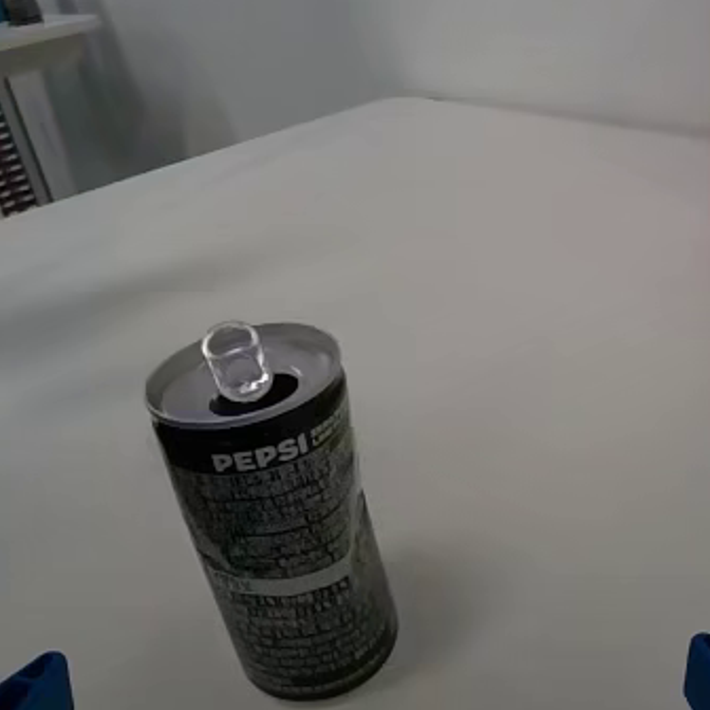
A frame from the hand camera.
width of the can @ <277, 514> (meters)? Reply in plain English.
Best guess: 0.047 m.
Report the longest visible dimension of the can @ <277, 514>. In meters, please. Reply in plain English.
Looks like 0.113 m.
